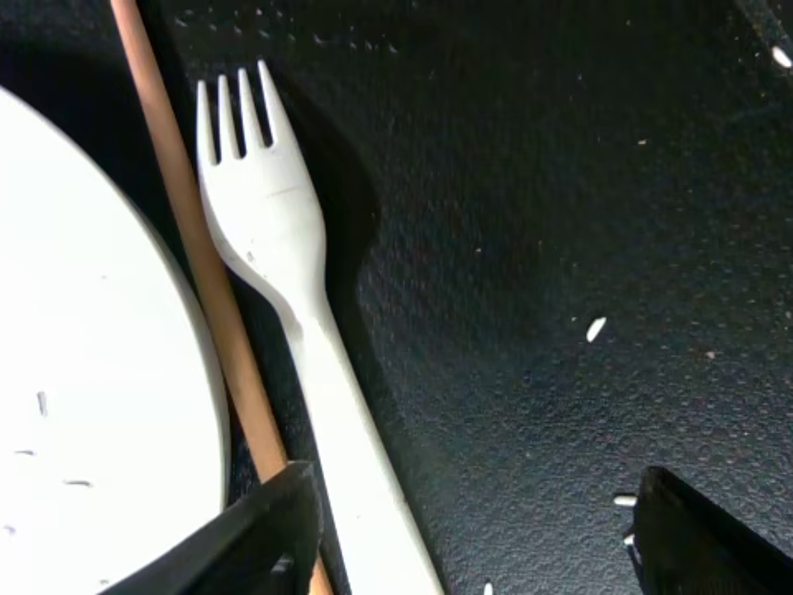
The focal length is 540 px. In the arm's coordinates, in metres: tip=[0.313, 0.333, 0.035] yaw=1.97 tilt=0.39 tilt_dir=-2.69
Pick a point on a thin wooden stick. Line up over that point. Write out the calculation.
Thin wooden stick: pixel (177, 174)
Going straight down, the gripper lands at: (479, 428)
Gap right in the image ≈ -0.075 m
Gap up in the image ≈ 0.063 m
Image right, in the arm's axes = (cos(yaw), sin(yaw)) = (cos(1.97), sin(1.97)) = (-0.389, 0.921)
Image up, in the arm's axes = (-sin(yaw), cos(yaw)) = (-0.921, -0.389)
Move = gap right * image right + gap up * image up = -0.075 * (-0.389, 0.921) + 0.063 * (-0.921, -0.389) = (-0.029, -0.094) m
New position = tip + move = (0.313, 0.333) + (-0.029, -0.094) = (0.284, 0.239) m
Length of the move = sqrt((-0.029)^2 + (-0.094)^2) = 0.098 m
Lined up before the move (within 0.02 m)? 0.098 >= 0.02, so no
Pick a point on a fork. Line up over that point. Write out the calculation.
Fork: pixel (258, 192)
Going straight down, the gripper lands at: (479, 428)
Gap right in the image ≈ -0.054 m
Gap up in the image ≈ 0.059 m
Image right, in the arm's axes = (cos(yaw), sin(yaw)) = (cos(1.97), sin(1.97)) = (-0.389, 0.921)
Image up, in the arm's axes = (-sin(yaw), cos(yaw)) = (-0.921, -0.389)
Move = gap right * image right + gap up * image up = -0.054 * (-0.389, 0.921) + 0.059 * (-0.921, -0.389) = (-0.033, -0.073) m
New position = tip + move = (0.313, 0.333) + (-0.033, -0.073) = (0.280, 0.260) m
Length of the move = sqrt((-0.033)^2 + (-0.073)^2) = 0.080 m
Lined up before the move (within 0.02 m)? 0.080 >= 0.02, so no
